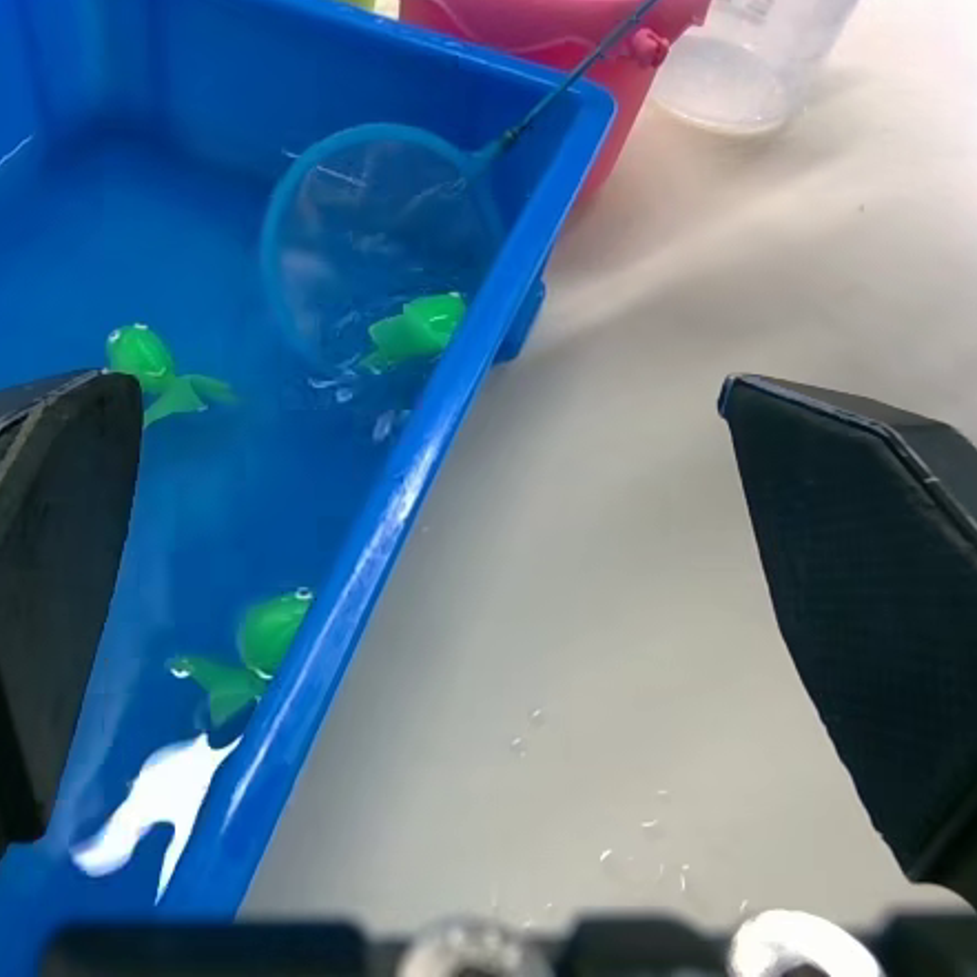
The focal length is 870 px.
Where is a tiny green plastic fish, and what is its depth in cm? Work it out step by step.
Pixel: (419, 322)
Edges: (409, 301), (420, 356)
Apparent size = sqrt((420 - 409)^2 + (356 - 301)^2) = 56 px
Real size: about 1.6 cm
Depth = focal length * real size / apparent size = 870 * 1.6 / 56 = 24.9 cm
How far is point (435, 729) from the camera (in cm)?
21.7
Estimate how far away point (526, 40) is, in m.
0.260
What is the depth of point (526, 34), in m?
0.259
